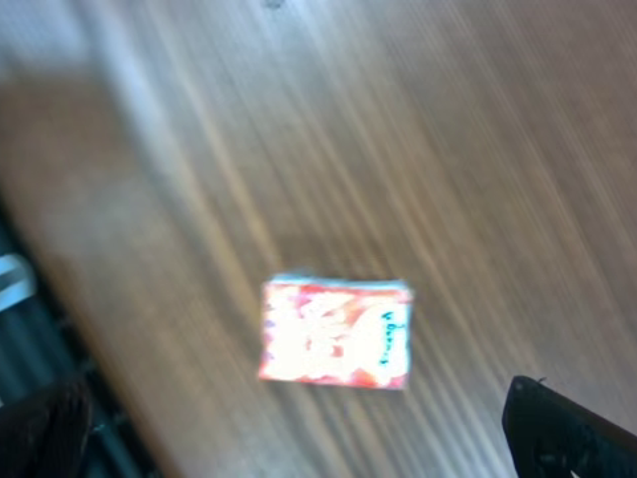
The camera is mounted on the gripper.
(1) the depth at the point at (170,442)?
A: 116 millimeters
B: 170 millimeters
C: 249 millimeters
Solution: C
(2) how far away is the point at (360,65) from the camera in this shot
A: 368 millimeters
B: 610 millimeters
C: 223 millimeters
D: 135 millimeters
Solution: C
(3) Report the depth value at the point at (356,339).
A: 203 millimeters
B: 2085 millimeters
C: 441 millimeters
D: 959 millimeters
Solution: A
